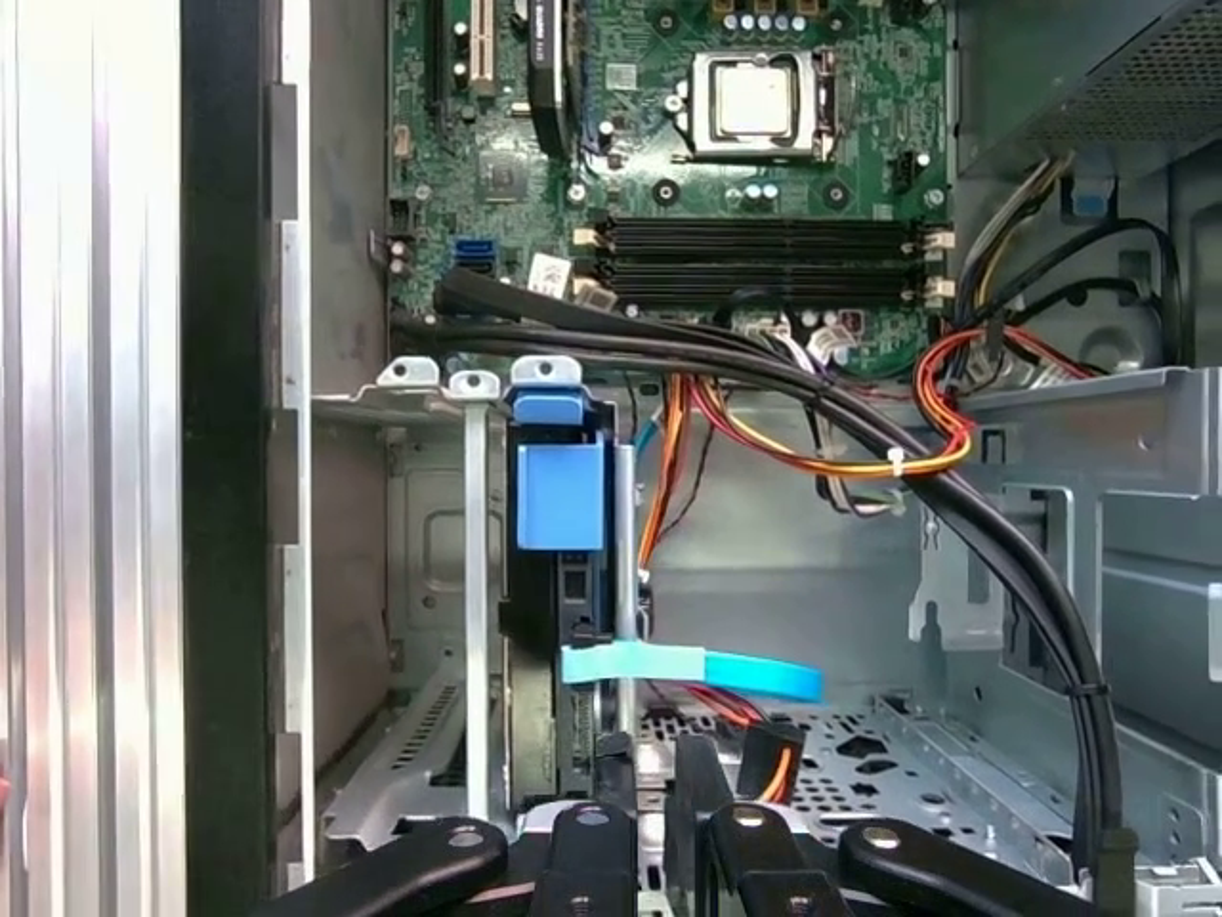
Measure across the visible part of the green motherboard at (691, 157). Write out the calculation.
True span: about 24.4 cm
Endpoints: (388, 157), (946, 157)
Span in pixels = 946 - 388 = 558 px
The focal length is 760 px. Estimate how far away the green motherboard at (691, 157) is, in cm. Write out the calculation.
Distance = focal length * true span / span in pixels = 760 * 24.4 / 558 = 33.2 cm
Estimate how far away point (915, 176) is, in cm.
32.8
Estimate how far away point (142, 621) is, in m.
0.342
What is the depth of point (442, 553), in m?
0.340
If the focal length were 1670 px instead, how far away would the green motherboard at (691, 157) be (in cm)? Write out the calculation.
Distance = focal length * true span / span in pixels = 1670 * 24.4 / 558 = 73.0 cm
